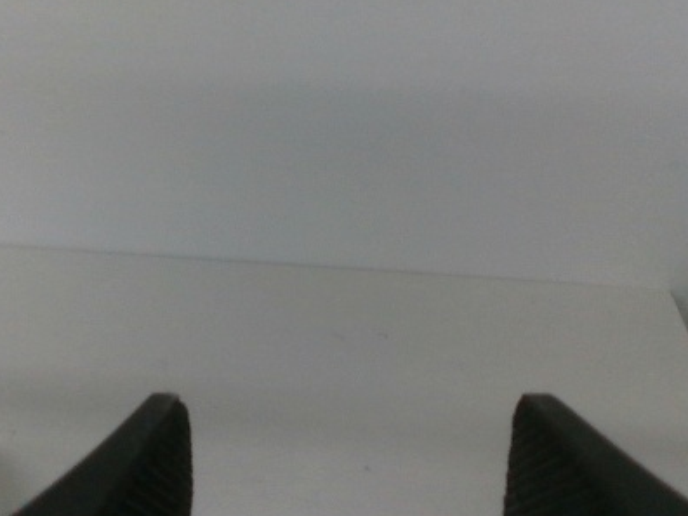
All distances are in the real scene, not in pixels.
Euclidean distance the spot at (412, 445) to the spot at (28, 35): 415 millimetres
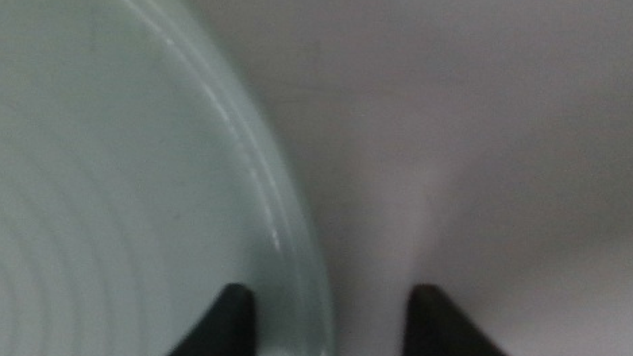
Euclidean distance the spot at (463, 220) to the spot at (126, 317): 71 millimetres
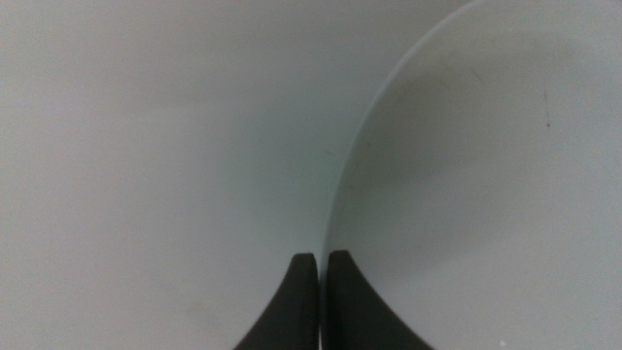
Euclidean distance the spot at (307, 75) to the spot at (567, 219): 150 millimetres
